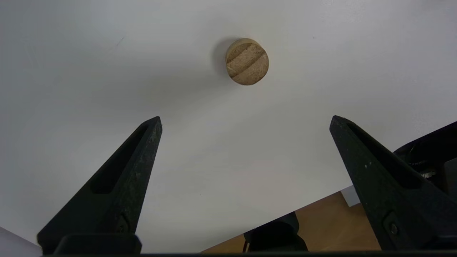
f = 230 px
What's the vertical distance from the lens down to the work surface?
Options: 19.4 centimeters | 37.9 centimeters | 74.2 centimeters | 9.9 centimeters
19.4 centimeters
